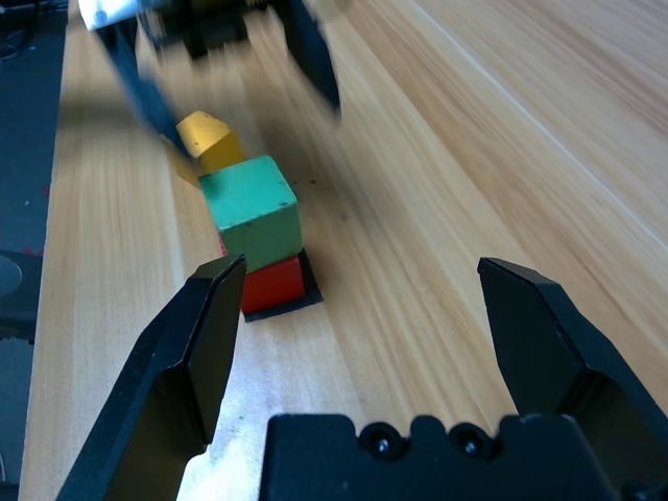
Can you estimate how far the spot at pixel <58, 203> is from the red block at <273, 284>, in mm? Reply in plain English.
I'd say 203 mm.
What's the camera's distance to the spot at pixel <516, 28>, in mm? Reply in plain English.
About 432 mm from the camera.
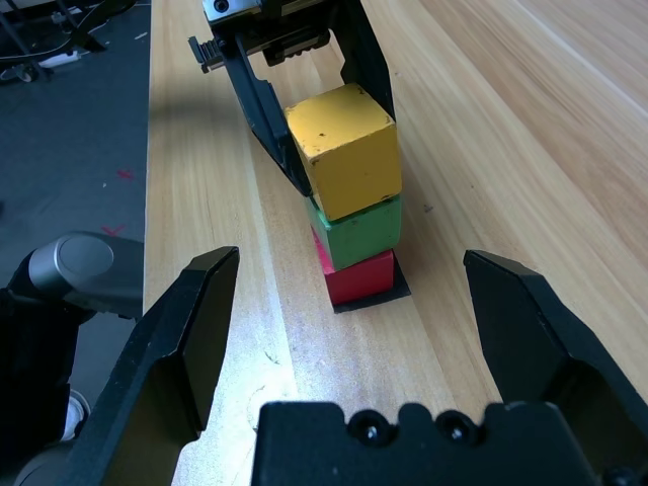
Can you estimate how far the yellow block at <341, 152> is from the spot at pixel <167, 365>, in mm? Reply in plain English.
I'd say 115 mm.
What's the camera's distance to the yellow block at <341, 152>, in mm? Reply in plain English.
About 168 mm from the camera.
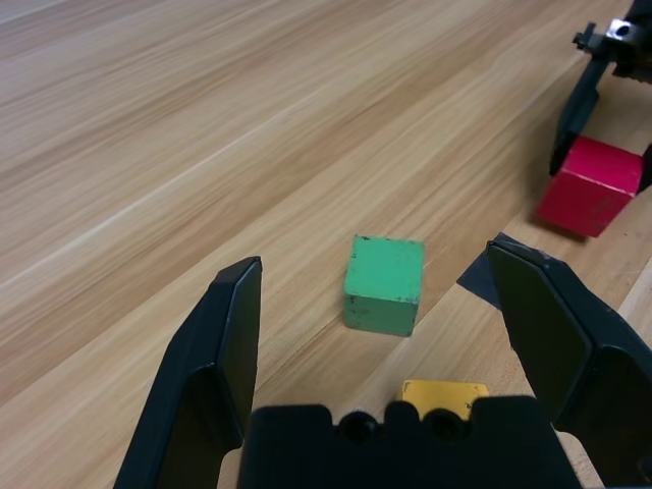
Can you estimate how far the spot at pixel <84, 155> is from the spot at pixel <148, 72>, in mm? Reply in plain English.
I'd say 124 mm.
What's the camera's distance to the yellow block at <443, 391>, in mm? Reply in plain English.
About 183 mm from the camera.
